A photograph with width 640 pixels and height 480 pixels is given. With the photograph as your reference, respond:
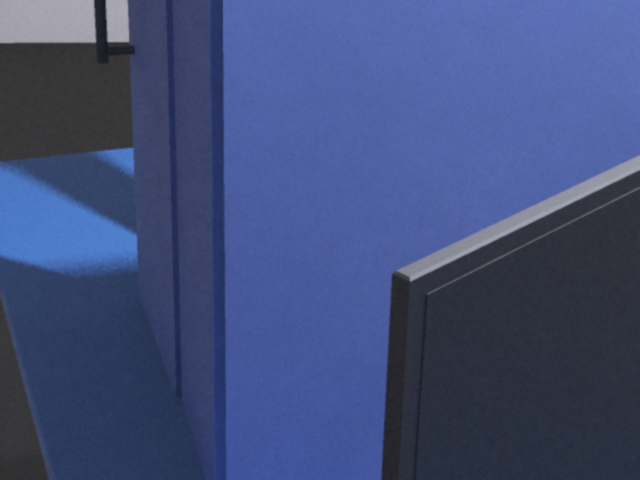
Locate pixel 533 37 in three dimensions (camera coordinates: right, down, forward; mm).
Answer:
(157, -149, 1048)

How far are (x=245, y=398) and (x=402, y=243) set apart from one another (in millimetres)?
176

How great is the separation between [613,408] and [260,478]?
0.595 m

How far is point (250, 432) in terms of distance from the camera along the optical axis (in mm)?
1142

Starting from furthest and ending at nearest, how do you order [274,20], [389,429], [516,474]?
[274,20] > [516,474] > [389,429]

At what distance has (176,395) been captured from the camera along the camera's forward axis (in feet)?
4.309

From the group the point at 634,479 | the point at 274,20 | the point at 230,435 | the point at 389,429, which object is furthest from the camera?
the point at 230,435

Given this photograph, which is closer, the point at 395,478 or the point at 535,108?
the point at 395,478

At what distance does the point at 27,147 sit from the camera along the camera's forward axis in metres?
3.913

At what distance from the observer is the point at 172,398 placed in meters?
1.318

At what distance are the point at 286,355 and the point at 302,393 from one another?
0.040 meters

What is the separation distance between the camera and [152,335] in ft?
4.657

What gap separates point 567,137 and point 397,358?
0.641m

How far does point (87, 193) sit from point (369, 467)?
0.665m

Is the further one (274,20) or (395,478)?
(274,20)

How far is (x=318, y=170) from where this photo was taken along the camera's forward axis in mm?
1052

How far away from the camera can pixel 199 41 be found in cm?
103.2

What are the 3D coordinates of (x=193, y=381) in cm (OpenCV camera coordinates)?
(-10.9, 12.2, 122.9)

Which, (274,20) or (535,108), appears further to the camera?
(535,108)

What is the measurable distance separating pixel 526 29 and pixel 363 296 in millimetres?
241

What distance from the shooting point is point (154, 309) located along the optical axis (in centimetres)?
138.9

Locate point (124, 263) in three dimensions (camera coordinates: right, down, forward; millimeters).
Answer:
(-214, 26, 1555)

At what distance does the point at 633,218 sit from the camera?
1.854 feet
